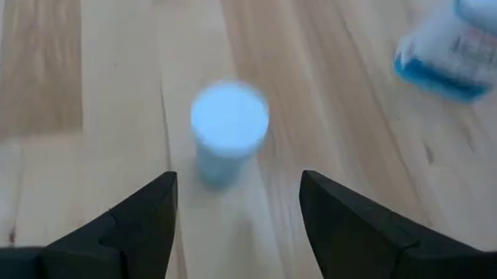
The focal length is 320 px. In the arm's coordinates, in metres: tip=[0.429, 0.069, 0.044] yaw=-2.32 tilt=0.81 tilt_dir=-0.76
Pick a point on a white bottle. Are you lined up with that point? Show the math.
White bottle: pixel (458, 54)
Where the gripper would land, going straight down: (235, 218)
Error right in the image ≈ 0.111 m
Error up in the image ≈ 0.073 m
Image right, in the arm's axes = (cos(yaw), sin(yaw)) = (cos(-2.32), sin(-2.32)) = (-0.681, -0.732)
Image up, in the arm's axes = (-sin(yaw), cos(yaw)) = (0.732, -0.681)
Move = error right × image right + error up × image up = 0.111 × (-0.681, -0.732) + 0.073 × (0.732, -0.681) = (-0.022, -0.131) m
Target = tip + move = (0.429, 0.069) + (-0.022, -0.131) = (0.407, -0.062) m
Length of the move = √((-0.022)² + (-0.131)²) = 0.133 m
Lined up (within 0.02 m)? 0.133 ≥ 0.02, so no
